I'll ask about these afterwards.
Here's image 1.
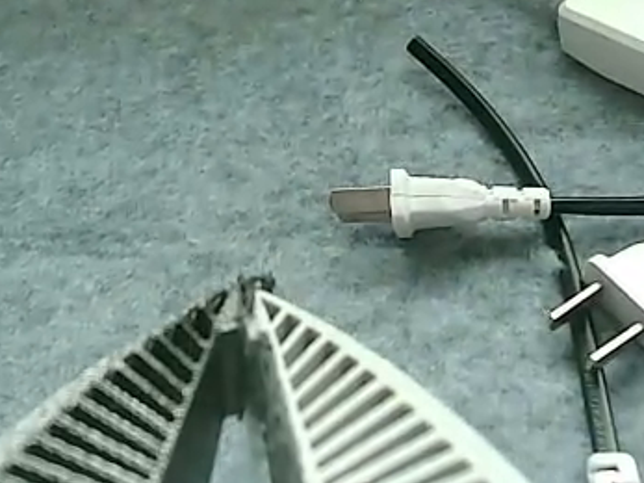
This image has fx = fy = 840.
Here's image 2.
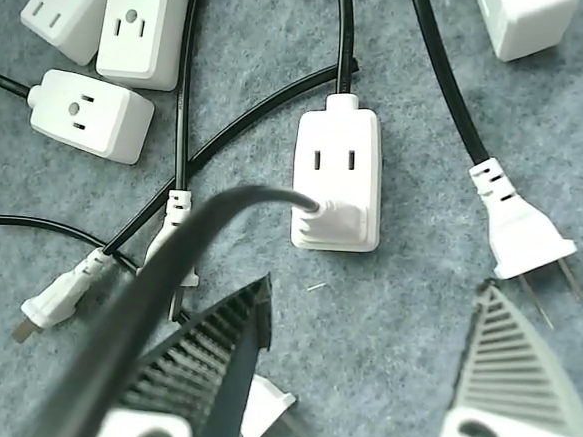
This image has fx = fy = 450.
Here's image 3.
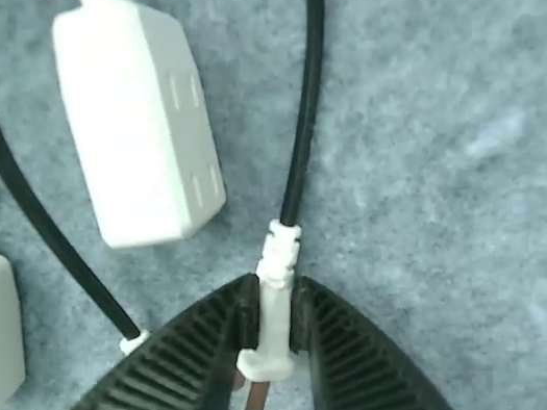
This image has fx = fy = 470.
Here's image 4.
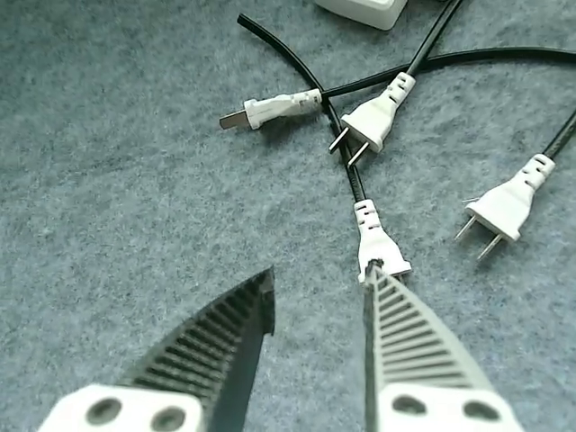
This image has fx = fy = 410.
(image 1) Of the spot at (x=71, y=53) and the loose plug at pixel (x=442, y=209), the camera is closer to the loose plug at pixel (x=442, y=209).
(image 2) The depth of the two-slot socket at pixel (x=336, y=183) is 15.4 centimeters.
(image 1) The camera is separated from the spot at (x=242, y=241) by 23.1 centimeters.
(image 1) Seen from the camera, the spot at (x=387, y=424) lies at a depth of 9.3 centimeters.
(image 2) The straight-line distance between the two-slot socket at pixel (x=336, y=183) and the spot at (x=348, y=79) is 4.2 centimeters.
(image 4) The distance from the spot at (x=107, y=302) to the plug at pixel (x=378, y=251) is 15.1 centimeters.
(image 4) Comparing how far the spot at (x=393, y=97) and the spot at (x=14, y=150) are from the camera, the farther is the spot at (x=14, y=150).
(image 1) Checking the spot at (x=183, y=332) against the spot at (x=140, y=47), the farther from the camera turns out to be the spot at (x=140, y=47).
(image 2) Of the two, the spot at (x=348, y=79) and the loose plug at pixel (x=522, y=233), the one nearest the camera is the loose plug at pixel (x=522, y=233).
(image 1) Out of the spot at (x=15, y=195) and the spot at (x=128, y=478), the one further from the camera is the spot at (x=15, y=195).
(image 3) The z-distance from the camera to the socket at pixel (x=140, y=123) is 9.5 centimeters.
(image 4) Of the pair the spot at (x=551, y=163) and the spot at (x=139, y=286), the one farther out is the spot at (x=139, y=286).
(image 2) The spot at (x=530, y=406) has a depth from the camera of 7.9 centimeters.
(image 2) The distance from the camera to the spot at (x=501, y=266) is 14.7 centimeters.
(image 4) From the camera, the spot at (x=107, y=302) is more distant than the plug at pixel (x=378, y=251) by 4.2 centimeters.
